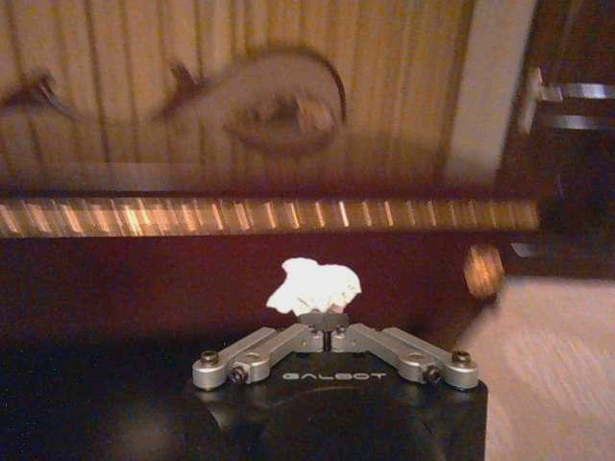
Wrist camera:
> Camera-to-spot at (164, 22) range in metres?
1.95 meters.
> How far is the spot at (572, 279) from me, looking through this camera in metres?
1.72 meters.
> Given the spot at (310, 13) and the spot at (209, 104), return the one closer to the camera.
The spot at (209, 104).
